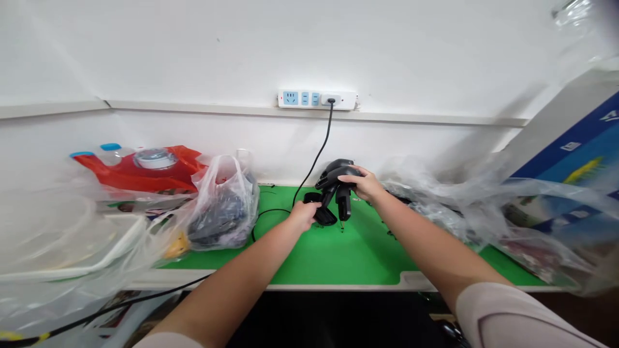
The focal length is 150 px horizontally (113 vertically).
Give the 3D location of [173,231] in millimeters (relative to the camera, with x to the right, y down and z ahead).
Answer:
(-261, 142, 285)

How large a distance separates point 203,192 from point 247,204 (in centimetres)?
10.3

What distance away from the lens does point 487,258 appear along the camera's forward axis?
381mm

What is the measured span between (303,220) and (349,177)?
17.2 centimetres

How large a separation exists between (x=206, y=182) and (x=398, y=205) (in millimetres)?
414

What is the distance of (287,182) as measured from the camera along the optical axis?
0.573m

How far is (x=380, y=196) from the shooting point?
1.152 ft

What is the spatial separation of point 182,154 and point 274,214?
0.311 metres

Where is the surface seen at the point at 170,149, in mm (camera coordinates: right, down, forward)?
(-356, -80, 381)

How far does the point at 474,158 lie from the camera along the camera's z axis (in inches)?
18.92

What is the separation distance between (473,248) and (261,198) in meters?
0.580

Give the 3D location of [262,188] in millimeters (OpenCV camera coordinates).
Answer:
(-189, 70, 574)

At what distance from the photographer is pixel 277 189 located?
21.89 inches

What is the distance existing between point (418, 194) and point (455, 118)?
305 millimetres

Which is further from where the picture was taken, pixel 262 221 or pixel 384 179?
pixel 384 179

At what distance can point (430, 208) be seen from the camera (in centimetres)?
42.5

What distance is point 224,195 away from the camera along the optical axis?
0.359 meters

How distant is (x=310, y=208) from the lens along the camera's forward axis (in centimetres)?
37.5

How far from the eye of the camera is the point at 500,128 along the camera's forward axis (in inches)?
17.54

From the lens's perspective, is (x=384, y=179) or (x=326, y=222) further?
(x=384, y=179)
